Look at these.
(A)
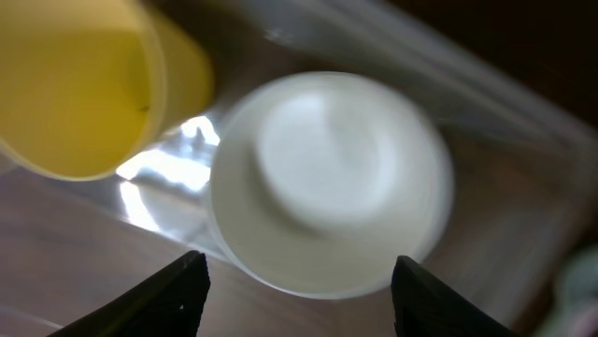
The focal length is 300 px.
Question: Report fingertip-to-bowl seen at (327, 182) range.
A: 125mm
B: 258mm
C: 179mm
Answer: A

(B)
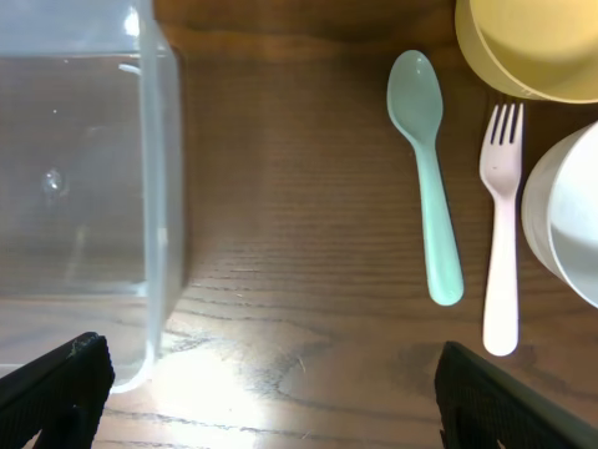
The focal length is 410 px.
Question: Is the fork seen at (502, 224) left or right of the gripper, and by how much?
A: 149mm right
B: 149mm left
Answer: A

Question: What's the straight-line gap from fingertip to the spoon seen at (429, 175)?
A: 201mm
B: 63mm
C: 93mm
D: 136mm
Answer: A

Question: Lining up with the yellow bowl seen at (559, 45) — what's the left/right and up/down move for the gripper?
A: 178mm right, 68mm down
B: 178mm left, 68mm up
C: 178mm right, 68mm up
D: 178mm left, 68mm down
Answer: C

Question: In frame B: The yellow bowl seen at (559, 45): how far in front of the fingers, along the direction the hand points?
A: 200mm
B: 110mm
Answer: A

